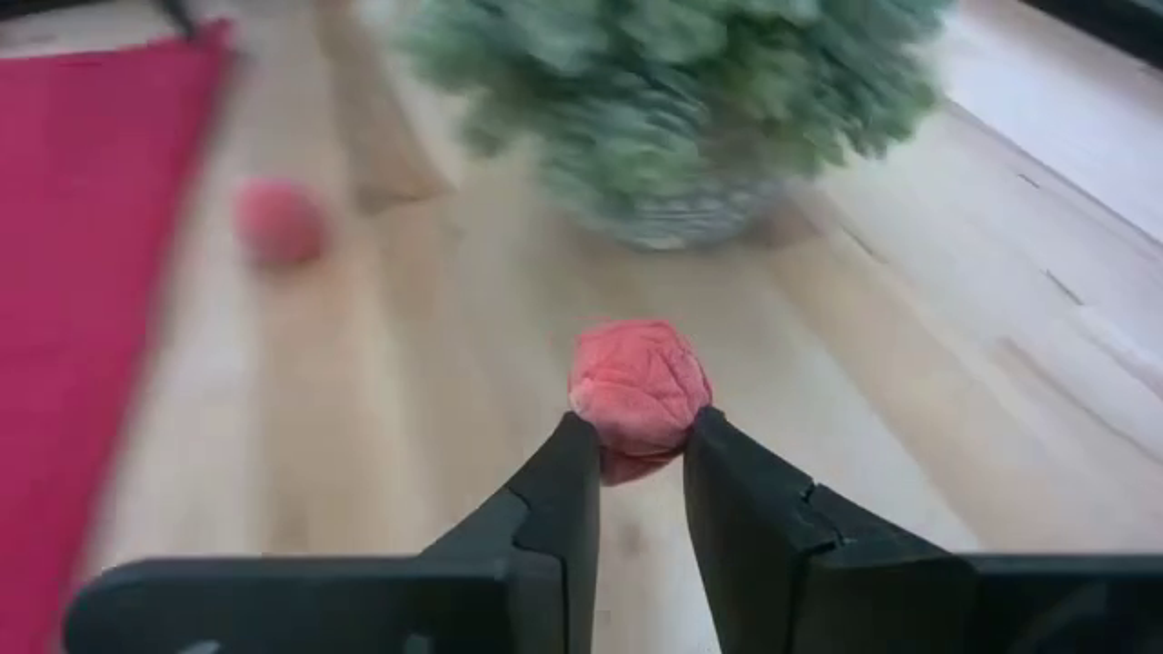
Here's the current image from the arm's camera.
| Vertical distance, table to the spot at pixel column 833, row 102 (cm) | 7 |
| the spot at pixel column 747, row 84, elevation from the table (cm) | 8 |
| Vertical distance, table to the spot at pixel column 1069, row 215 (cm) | 0 |
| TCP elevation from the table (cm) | 6 |
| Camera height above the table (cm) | 16 |
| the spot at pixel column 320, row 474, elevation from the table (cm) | 0 |
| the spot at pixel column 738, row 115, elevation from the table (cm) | 7 |
